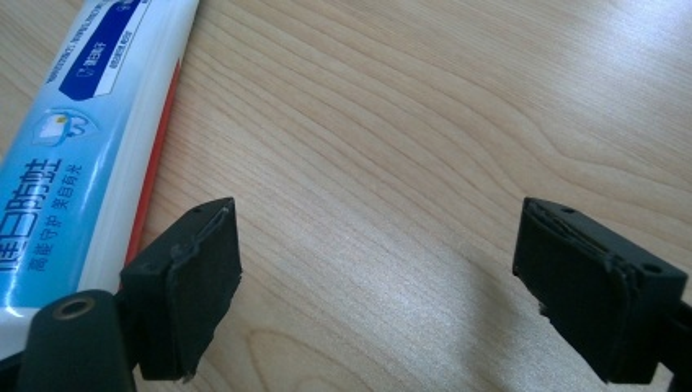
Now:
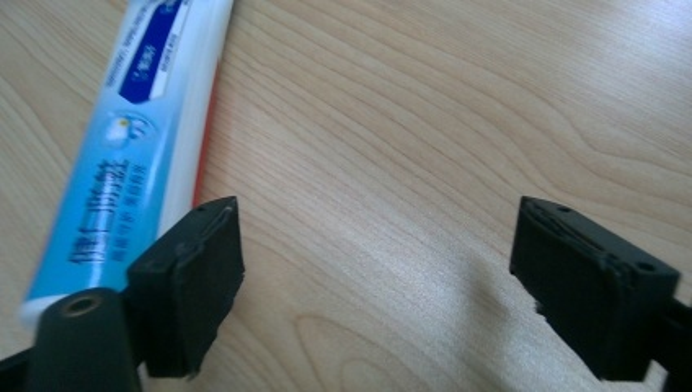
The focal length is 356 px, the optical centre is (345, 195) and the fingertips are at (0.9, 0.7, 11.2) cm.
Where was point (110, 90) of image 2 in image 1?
[50, 86]
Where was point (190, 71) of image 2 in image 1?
[144, 69]
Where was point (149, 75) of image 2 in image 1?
[96, 72]
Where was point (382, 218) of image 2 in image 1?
[345, 224]
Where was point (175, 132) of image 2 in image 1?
[122, 132]
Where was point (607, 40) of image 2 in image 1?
[574, 48]
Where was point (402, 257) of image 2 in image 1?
[365, 265]
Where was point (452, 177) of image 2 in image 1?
[420, 182]
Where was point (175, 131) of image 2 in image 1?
[122, 131]
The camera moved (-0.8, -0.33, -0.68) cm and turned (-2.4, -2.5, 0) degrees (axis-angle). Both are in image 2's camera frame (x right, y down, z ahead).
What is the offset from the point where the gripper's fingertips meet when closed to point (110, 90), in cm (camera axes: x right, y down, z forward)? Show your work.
In image 1: (50, 86)
Lens distortion: small
With the camera's turn undone = (50, 86) rotated by (2.4, 2.5, 0) degrees = (72, 74)
Parallax in x = 72 - 110 = -38 px
Pixels from centre = 72 - 345 = -273 px
Depth = (focal length * move right - pixels from centre * move ahead) / parallax = (356 * (-0.8) - (-273) * (-0.68)) / (-38) = (-284.8 - 185.64) / (-38) = -470.44 / (-38) = 12.4 cm
Right of the camera = (x - centre x) * depth / focal length = (110 - 345) * 12.4 / 356 = -8.2 cm
Down from the camera = (y - centre y) * depth / focal length = (90 - 195) * 12.4 / 356 = -3.7 cm
Offset = (right, down, depth) - fingertips = (-8.2, -3.7, 12.4) - (0.9, 0.7, 11.2) = (-9.1, -4.4, 1.2) cm
Between the fingers? no
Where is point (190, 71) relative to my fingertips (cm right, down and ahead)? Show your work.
In image 1: (144, 69)
Lens distortion: small
With the camera's turn undone = (144, 69) rotated by (2.4, 2.5, 0) degrees = (161, 55)
Parallax in x = 161 - 190 = -29 px
Pixels from centre = 161 - 345 = -184 px
Depth = (focal length * move right - pixels from centre * move ahead) / parallax = (356 * (-0.8) - (-184) * (-0.68)) / (-29) = (-284.8 - 125.12) / (-29) = -409.92 / (-29) = 14.1 cm
Right of the camera = (x - centre x) * depth / focal length = (190 - 345) * 14.1 / 356 = -6.1 cm
Down from the camera = (y - centre y) * depth / focal length = (71 - 195) * 14.1 / 356 = -4.9 cm
Offset = (right, down, depth) - fingertips = (-6.1, -4.9, 14.1) - (0.9, 0.7, 11.2) = (-7.0, -5.6, 2.9) cm
Between the fingers? no
